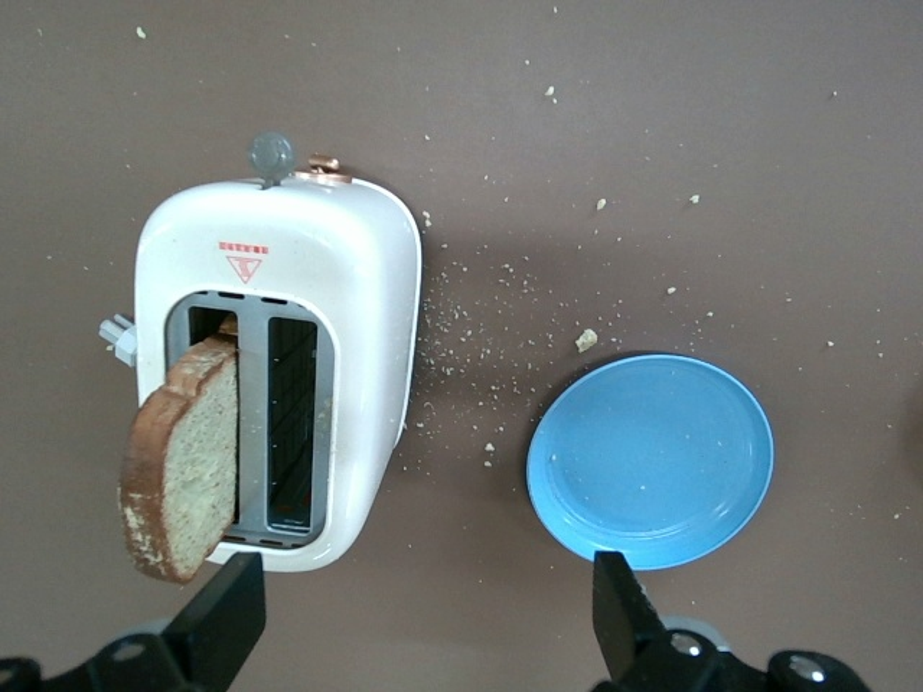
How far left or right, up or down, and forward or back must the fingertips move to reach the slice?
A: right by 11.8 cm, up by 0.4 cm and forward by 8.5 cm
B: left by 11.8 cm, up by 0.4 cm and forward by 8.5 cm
B

